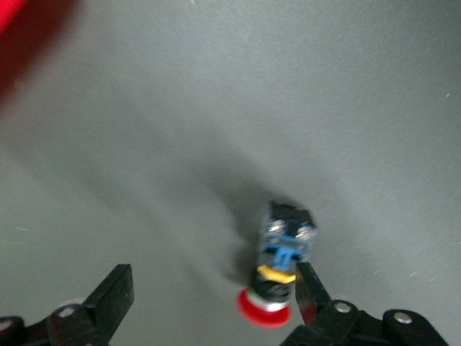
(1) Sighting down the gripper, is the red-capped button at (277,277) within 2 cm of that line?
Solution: Nope.
